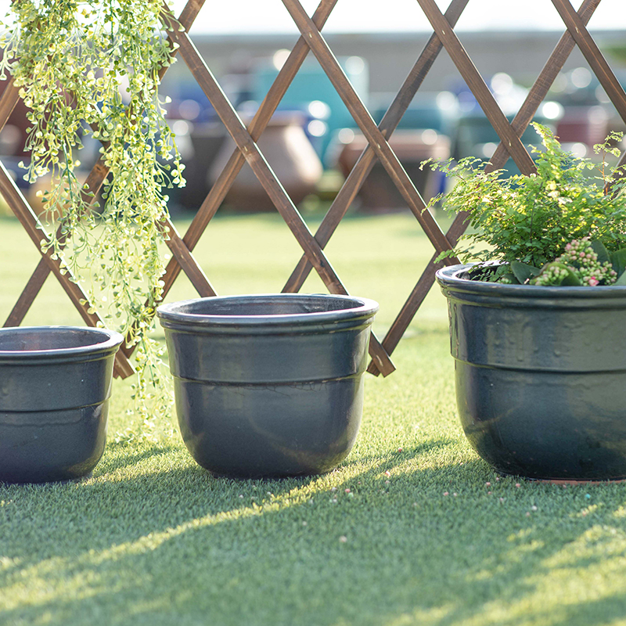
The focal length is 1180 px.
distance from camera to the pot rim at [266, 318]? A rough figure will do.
1.9 metres

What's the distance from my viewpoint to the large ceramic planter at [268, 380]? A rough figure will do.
1.9 metres

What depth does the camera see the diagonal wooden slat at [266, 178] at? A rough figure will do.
2.2 metres

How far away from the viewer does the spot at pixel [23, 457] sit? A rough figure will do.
1.9 metres

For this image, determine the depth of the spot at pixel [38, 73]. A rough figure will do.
2.1 metres

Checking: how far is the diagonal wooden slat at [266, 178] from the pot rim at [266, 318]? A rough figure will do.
0.4 metres

